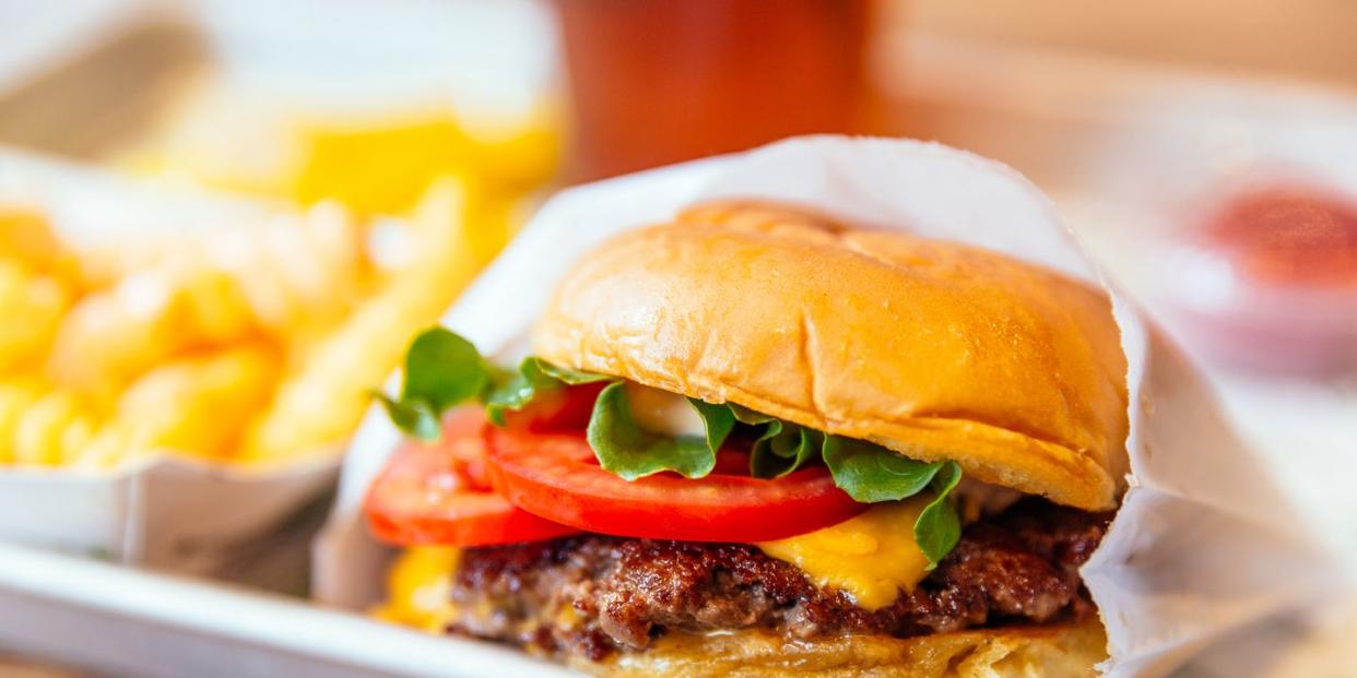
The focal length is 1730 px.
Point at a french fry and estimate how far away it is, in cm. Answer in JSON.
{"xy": [372, 335], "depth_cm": 36.3}
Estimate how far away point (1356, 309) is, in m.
0.435
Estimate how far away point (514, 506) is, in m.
0.294
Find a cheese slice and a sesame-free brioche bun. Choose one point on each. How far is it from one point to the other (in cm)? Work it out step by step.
Cheese slice: pixel (862, 554), depth ≈ 27.3 cm
Sesame-free brioche bun: pixel (859, 341), depth ≈ 26.5 cm
Offset in the image plane ≈ 3.4 cm
Depth offset = 27.3 - 26.5 = 0.8 cm
Total distance = sqrt(offset in the image plane^2 + depth offset^2) = sqrt(3.4^2 + 0.8^2) = 3.5 cm
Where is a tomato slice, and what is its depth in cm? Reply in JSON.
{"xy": [661, 495], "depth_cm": 27.6}
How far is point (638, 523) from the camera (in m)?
0.277
